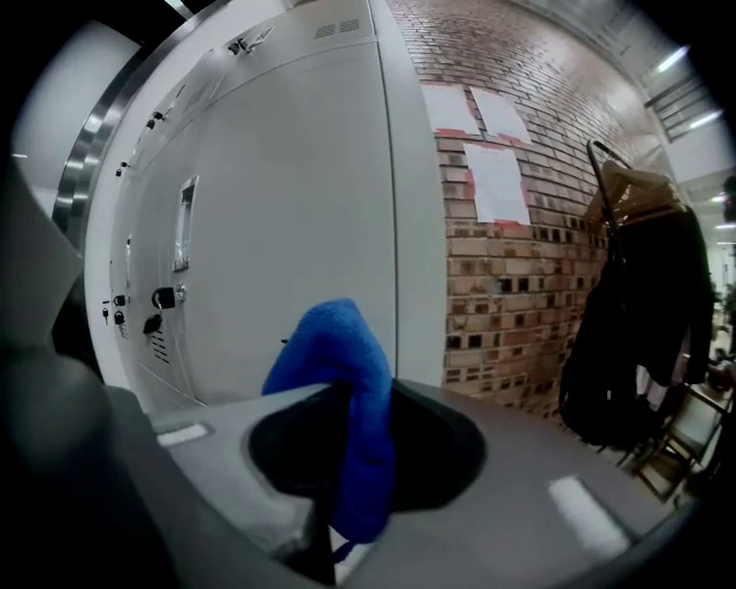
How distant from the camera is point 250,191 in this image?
0.381 ft

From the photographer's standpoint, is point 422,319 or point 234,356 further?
point 234,356

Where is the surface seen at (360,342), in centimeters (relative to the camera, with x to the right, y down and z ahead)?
(-0.5, 2.7, 9.4)

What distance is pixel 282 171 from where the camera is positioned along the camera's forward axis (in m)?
0.111

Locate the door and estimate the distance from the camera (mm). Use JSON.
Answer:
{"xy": [277, 197], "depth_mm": 113}

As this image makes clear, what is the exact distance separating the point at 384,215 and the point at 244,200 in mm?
119

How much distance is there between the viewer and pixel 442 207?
0.101 m

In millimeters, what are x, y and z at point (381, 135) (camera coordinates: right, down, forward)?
(9, -114, 99)

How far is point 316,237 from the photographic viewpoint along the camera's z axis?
11.2cm

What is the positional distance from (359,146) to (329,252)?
0.081 metres

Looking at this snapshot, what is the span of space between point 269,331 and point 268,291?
0.105ft

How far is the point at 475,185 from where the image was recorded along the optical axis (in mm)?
464

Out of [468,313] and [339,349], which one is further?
[468,313]

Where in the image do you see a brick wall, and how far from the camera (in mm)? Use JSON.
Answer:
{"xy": [518, 231], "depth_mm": 459}

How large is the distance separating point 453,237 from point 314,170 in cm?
49.4

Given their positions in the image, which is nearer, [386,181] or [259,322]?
[386,181]

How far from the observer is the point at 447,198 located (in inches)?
18.98

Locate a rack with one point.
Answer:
(605, 198)

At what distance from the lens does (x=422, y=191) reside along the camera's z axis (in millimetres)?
101

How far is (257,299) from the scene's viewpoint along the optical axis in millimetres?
123

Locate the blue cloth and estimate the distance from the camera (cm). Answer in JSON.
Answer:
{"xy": [342, 369], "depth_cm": 9.5}
